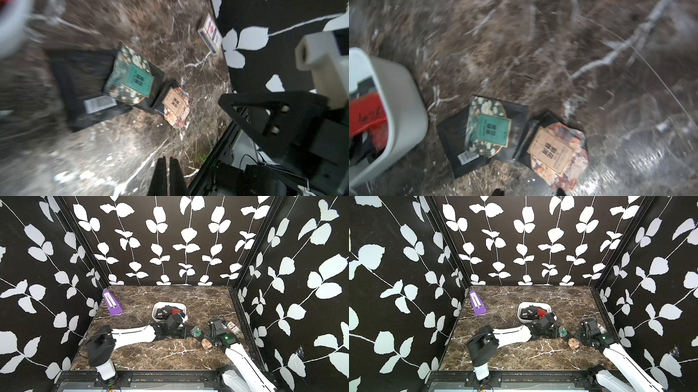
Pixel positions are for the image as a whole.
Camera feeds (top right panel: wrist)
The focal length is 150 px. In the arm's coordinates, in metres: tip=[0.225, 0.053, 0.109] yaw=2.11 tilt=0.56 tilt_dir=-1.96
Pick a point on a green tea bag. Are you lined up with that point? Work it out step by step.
Green tea bag: at (491, 131)
Spot straight below the gripper: (554, 150)
Error right in the picture ≈ -0.087 m
Error up in the picture ≈ 0.017 m
Picture right, in the arm's axes = (cos(yaw), sin(yaw)) = (cos(2.11), sin(2.11)) = (-0.513, 0.858)
Picture up, in the arm's axes = (-sin(yaw), cos(yaw)) = (-0.858, -0.513)
Move = error right * picture right + error up * picture up = -0.087 * (-0.513, 0.858) + 0.017 * (-0.858, -0.513) = (0.030, -0.083) m
Goal = tip + move = (0.225, 0.053) + (0.030, -0.083) = (0.255, -0.030) m
Distance to move = sqrt(0.030^2 + (-0.083)^2) = 0.088 m
Lined up (within 0.02 m)? 0.088 >= 0.02, so no
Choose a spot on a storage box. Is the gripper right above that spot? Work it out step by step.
Storage box: at (403, 101)
Spot straight below the gripper: (554, 150)
Error right in the picture ≈ -0.219 m
Error up in the picture ≈ 0.056 m
Picture right, in the arm's axes = (cos(yaw), sin(yaw)) = (cos(2.11), sin(2.11)) = (-0.513, 0.858)
Picture up, in the arm's axes = (-sin(yaw), cos(yaw)) = (-0.858, -0.513)
Move = error right * picture right + error up * picture up = -0.219 * (-0.513, 0.858) + 0.056 * (-0.858, -0.513) = (0.064, -0.217) m
Goal = tip + move = (0.225, 0.053) + (0.064, -0.217) = (0.289, -0.164) m
Distance to move = sqrt(0.064^2 + (-0.217)^2) = 0.226 m
Lined up (within 0.02 m)? 0.226 >= 0.02, so no
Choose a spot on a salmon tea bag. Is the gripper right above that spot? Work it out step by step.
Salmon tea bag: at (555, 154)
Spot straight below the gripper: (554, 150)
Error right in the picture ≈ 0.002 m
Error up in the picture ≈ -0.005 m
Picture right, in the arm's axes = (cos(yaw), sin(yaw)) = (cos(2.11), sin(2.11)) = (-0.513, 0.858)
Picture up, in the arm's axes = (-sin(yaw), cos(yaw)) = (-0.858, -0.513)
Move = error right * picture right + error up * picture up = 0.002 * (-0.513, 0.858) + (-0.005) * (-0.858, -0.513) = (0.003, 0.004) m
Goal = tip + move = (0.225, 0.053) + (0.003, 0.004) = (0.228, 0.057) m
Distance to move = sqrt(0.003^2 + 0.004^2) = 0.005 m
Lined up (within 0.02 m)? 0.005 < 0.02, so yes
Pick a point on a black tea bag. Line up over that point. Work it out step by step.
Black tea bag: at (453, 138)
Spot straight below the gripper: (554, 150)
Error right in the picture ≈ -0.159 m
Error up in the picture ≈ 0.002 m
Picture right, in the arm's axes = (cos(yaw), sin(yaw)) = (cos(2.11), sin(2.11)) = (-0.513, 0.858)
Picture up, in the arm's axes = (-sin(yaw), cos(yaw)) = (-0.858, -0.513)
Move = error right * picture right + error up * picture up = -0.159 * (-0.513, 0.858) + 0.002 * (-0.858, -0.513) = (0.080, -0.137) m
Goal = tip + move = (0.225, 0.053) + (0.080, -0.137) = (0.305, -0.084) m
Distance to move = sqrt(0.080^2 + (-0.137)^2) = 0.159 m
Already lined up (within 0.02 m)? 0.159 >= 0.02, so no
